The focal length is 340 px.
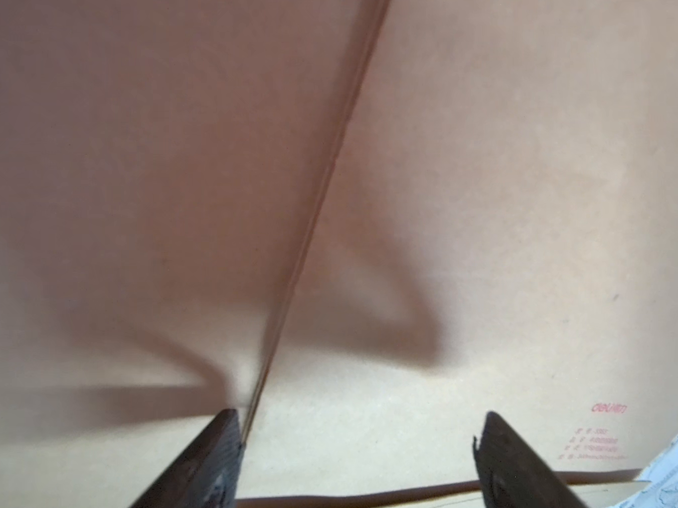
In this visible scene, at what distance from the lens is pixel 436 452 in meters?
0.139

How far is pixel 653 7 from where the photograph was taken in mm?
69

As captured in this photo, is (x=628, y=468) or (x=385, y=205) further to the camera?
(x=628, y=468)

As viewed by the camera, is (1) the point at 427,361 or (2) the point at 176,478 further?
(1) the point at 427,361

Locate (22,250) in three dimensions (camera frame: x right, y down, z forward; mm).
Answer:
(-63, -1, 72)

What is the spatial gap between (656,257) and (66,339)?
17.3 centimetres

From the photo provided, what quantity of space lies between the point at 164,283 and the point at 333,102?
5.5 centimetres

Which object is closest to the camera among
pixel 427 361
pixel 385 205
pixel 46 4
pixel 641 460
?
pixel 46 4

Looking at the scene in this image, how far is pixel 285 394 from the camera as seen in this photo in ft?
0.348

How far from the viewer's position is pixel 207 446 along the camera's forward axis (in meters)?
0.083

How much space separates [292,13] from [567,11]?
2.26 inches

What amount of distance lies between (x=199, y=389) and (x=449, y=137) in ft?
0.298

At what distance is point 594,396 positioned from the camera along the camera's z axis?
0.143 metres

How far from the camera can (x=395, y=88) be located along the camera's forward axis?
0.069m

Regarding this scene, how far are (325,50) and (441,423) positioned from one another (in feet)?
0.412

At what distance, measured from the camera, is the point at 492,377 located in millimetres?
123

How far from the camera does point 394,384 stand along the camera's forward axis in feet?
0.377

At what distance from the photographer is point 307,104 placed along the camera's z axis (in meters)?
0.069

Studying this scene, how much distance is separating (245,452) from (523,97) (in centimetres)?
12.4

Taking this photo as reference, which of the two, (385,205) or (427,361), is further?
(427,361)

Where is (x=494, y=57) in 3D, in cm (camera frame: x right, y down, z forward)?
(3.3, -4.0, 6.9)

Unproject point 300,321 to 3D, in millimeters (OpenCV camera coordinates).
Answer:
(-10, 17, 95)

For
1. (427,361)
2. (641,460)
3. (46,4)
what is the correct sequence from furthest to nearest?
(641,460) > (427,361) > (46,4)
